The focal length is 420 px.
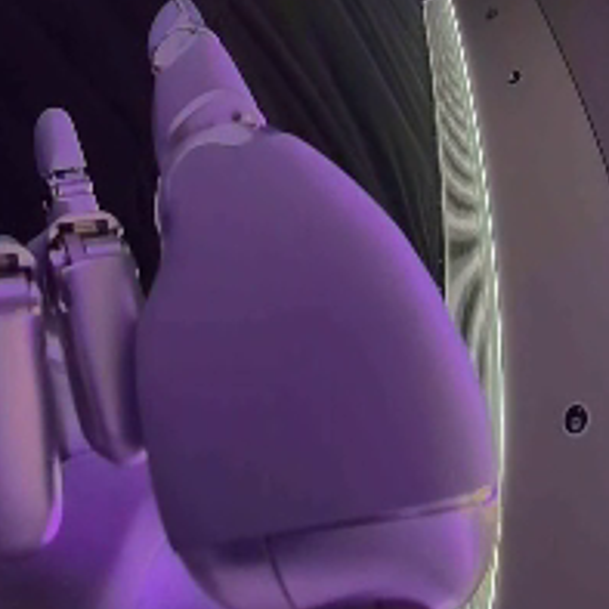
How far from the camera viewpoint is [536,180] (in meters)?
1.591

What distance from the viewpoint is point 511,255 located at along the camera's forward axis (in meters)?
1.566

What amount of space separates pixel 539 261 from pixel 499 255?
0.540 ft

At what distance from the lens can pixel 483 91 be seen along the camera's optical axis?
1918 mm

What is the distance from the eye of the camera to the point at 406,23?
2.059 meters

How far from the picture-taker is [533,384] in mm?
1361

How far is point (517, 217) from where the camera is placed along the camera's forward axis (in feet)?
5.248

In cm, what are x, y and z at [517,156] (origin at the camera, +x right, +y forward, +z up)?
(93.6, 168.0, 45.0)

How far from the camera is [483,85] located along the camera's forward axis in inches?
76.19

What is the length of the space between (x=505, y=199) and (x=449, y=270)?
0.334m

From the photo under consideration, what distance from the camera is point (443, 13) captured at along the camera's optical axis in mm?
2313

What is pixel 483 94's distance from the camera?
1.909m

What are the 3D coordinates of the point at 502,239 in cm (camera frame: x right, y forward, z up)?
(79.3, 161.6, 17.1)

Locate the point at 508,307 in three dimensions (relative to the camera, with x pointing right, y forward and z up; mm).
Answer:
(755, 1510, -34)
